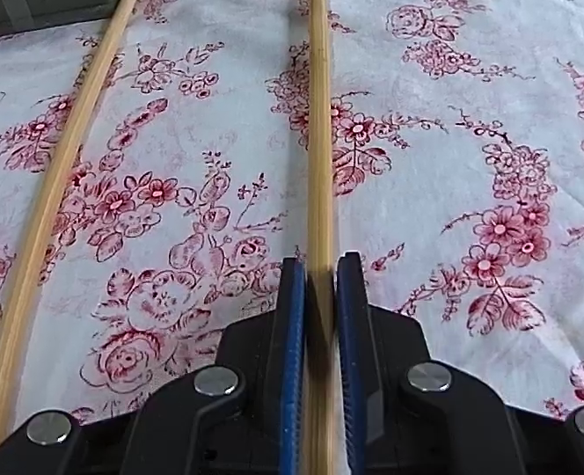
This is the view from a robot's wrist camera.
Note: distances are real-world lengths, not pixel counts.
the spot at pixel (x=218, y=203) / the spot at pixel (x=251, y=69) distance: 5 cm.
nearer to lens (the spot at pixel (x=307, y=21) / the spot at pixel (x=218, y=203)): The spot at pixel (x=218, y=203).
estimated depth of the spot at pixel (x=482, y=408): 7 cm.
